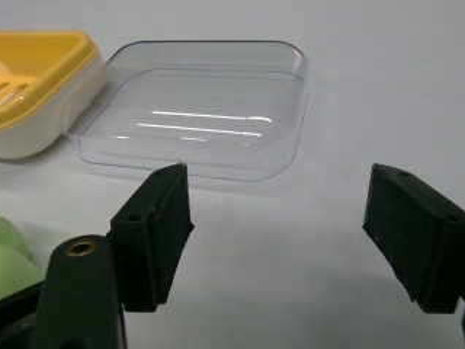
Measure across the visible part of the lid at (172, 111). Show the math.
Actual span ≈ 13.7 cm
Endpoints: (85, 111), (302, 111)
Apparent span = 302 - 85 = 217 px
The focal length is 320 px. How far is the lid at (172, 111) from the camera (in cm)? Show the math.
Depth = focal length × actual span / apparent span = 320 × 13.7 / 217 = 20.2 cm
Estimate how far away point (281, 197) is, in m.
0.146
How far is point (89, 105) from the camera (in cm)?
20.0
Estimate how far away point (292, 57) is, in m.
0.219
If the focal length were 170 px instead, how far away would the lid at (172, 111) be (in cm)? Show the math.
Depth = focal length × actual span / apparent span = 170 × 13.7 / 217 = 10.7 cm
